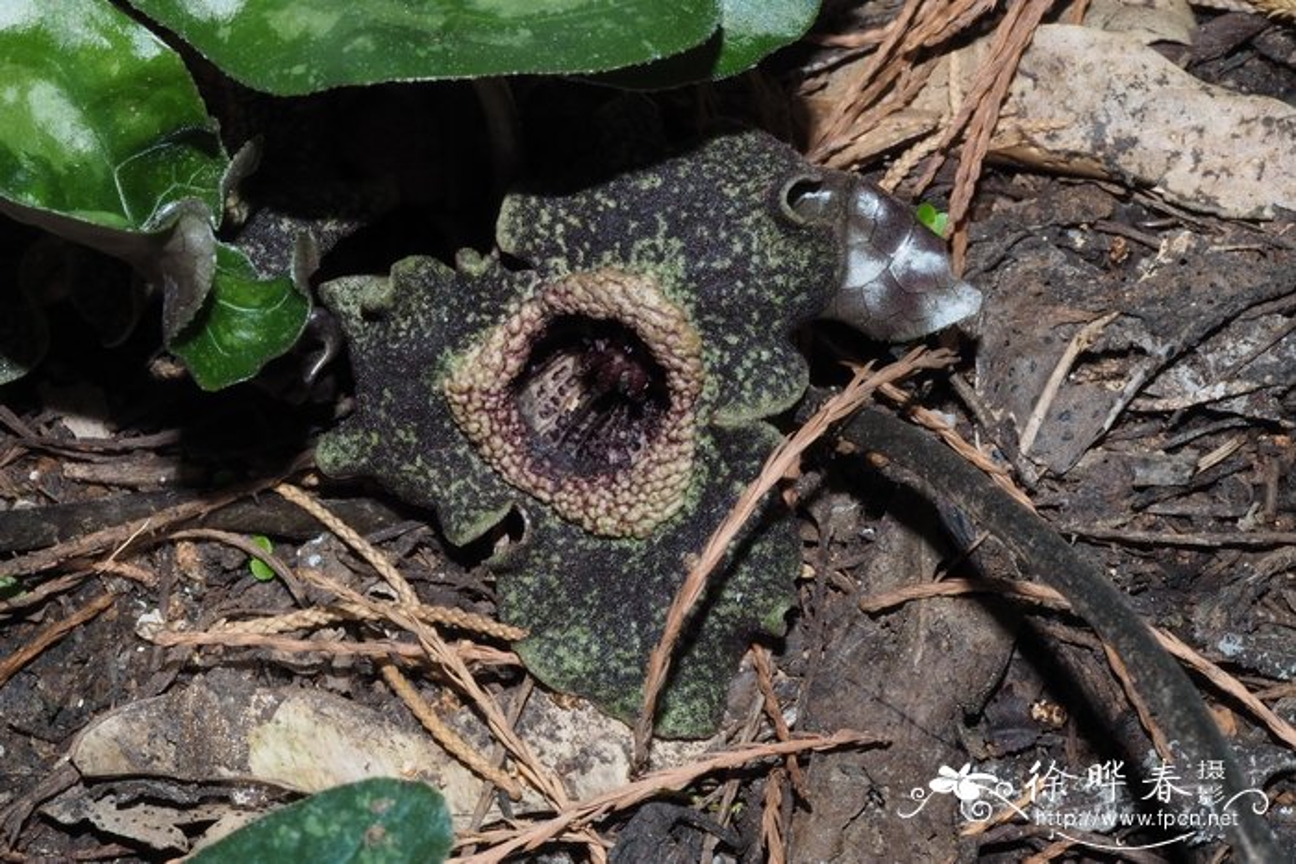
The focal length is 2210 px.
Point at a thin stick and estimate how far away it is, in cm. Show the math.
Pixel: (747, 511)
Edge pixels: (635, 763), (917, 348)
Size in pixels = sqrt((917 - 635)^2 + (763 - 348)^2) = 502 px
True size ≈ 5.3 cm
Distance from the camera = focal length * true size / size in pixels = 2210 * 5.3 / 502 = 23.3 cm
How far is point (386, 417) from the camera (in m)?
0.247
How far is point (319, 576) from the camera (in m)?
0.254
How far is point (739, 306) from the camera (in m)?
0.238
